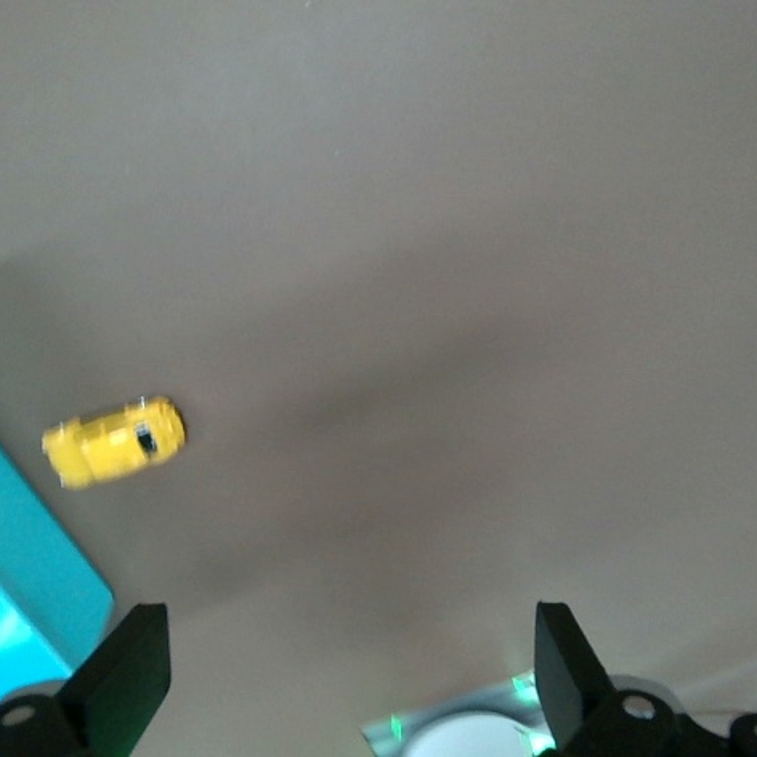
> In which horizontal direction in the image should the gripper be moved to increase its clearance from the car?
Right.
> If we drive the gripper forward 20 cm, do the fingertips stop short of the point where they'd be even with the car? (yes/no)
Yes.
